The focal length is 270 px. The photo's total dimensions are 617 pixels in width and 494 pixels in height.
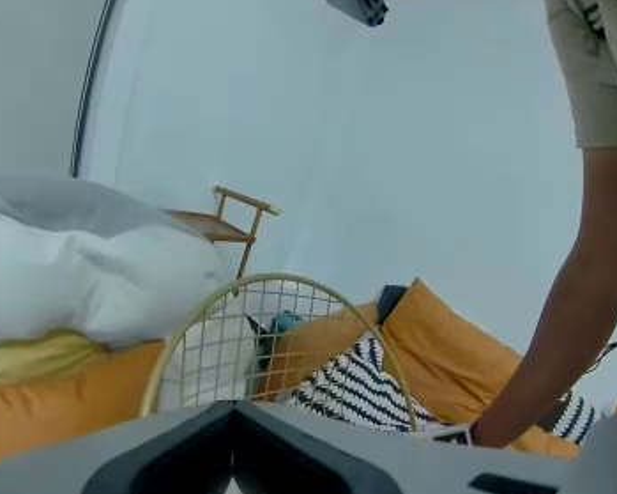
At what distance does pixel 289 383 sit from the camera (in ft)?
2.392

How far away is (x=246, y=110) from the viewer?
1.070 metres

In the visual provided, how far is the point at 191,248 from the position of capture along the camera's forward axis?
1.355 feet

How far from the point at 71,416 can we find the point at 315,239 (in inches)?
52.23

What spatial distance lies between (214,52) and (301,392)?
3.966 feet

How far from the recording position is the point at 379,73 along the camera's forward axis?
126.6cm

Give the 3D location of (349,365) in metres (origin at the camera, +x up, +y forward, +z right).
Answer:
(-0.384, 0.856, 0.146)

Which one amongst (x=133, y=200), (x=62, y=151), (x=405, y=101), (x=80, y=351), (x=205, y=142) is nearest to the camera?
(x=80, y=351)

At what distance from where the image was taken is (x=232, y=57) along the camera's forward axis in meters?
0.915

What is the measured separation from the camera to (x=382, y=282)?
1294mm

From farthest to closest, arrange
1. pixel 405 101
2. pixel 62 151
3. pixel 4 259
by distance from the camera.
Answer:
pixel 405 101 → pixel 62 151 → pixel 4 259

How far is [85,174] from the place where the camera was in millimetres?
687

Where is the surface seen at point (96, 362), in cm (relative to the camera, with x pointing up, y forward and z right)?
(-19.2, 32.0, -33.7)

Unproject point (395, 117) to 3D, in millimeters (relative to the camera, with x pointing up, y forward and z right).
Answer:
(602, 1248, 429)

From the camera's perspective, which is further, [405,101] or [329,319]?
[405,101]

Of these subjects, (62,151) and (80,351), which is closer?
(80,351)

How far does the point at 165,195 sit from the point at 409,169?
1065 millimetres

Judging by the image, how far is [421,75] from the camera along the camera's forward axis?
1.173 metres

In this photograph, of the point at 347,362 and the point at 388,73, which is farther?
the point at 388,73

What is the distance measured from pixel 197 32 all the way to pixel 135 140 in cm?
46.2

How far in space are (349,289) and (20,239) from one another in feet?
4.320

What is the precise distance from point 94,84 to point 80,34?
18.5 cm

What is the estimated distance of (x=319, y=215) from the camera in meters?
1.464
